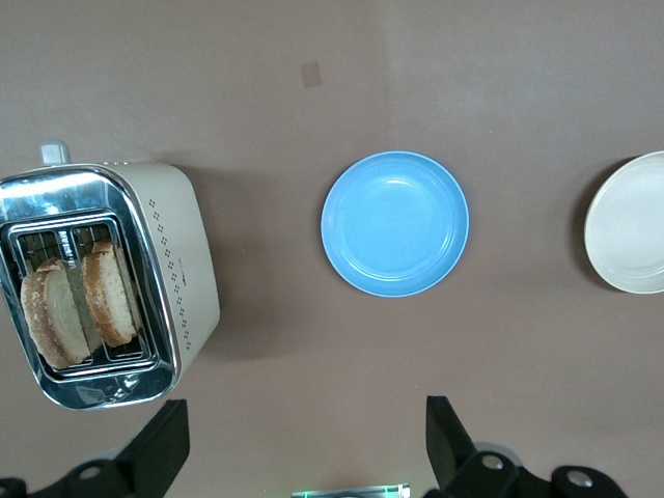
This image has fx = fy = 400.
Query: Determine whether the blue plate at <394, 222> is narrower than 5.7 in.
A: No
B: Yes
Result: A
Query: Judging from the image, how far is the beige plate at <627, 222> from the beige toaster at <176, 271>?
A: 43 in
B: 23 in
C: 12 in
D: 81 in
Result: B
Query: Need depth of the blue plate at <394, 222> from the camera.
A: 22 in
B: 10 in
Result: A
